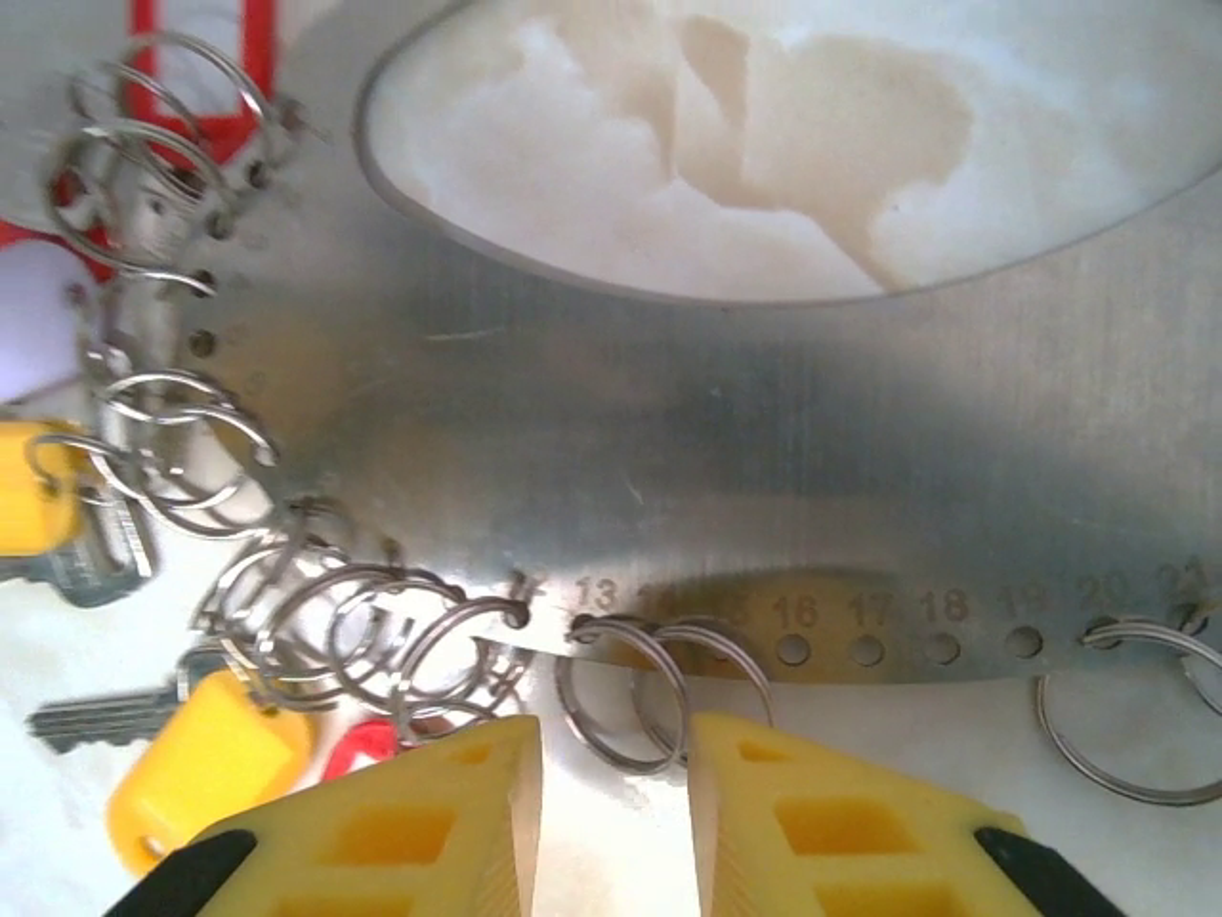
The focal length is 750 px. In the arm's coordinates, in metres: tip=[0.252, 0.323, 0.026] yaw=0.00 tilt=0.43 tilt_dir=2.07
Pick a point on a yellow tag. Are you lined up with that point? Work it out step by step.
Yellow tag: pixel (41, 516)
Where the gripper would land: (641, 698)
Offset right in the image: about -0.099 m
Offset up in the image: about 0.025 m
Image right, in the arm's axes = (cos(yaw), sin(yaw)) = (cos(0.00), sin(0.00)) = (1.000, 0.000)
Image up, in the arm's axes = (-sin(yaw), cos(yaw)) = (0.000, 1.000)
Move = offset right * image right + offset up * image up = -0.099 * (1.000, 0.000) + 0.025 * (0.000, 1.000) = (-0.099, 0.025) m
Goal = tip + move = (0.252, 0.323) + (-0.099, 0.025) = (0.153, 0.348) m
Distance to move = sqrt((-0.099)^2 + 0.025^2) = 0.102 m
Lined up (within 0.02 m)? 0.102 >= 0.02, so no
